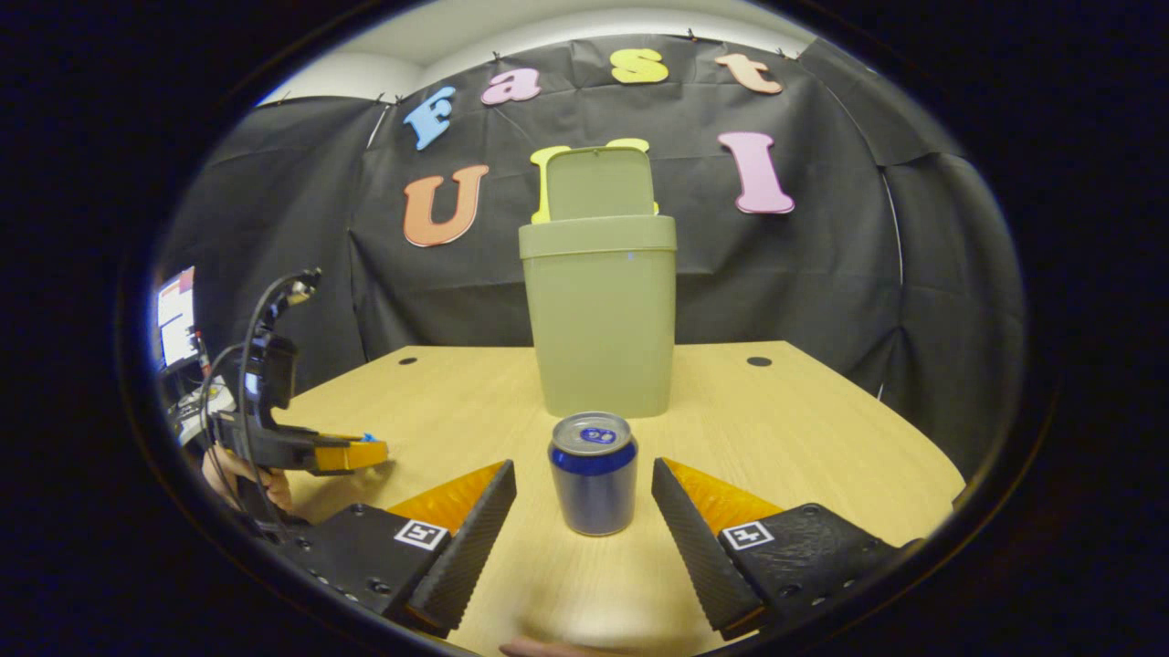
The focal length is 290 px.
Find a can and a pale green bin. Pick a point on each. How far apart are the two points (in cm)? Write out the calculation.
Can: pixel (595, 445), depth ≈ 16.3 cm
Pale green bin: pixel (598, 258), depth ≈ 33.5 cm
Gap across the image ≈ 17.9 cm
Depth gap = 33.5 − 16.3 = 17.2 cm
Straight-line distance = √(gap across the image² + depth gap²) = √(17.9² + 17.2²) = 24.8 cm
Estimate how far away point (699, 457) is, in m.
0.292
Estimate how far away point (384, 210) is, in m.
0.765
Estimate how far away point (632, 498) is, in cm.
18.9
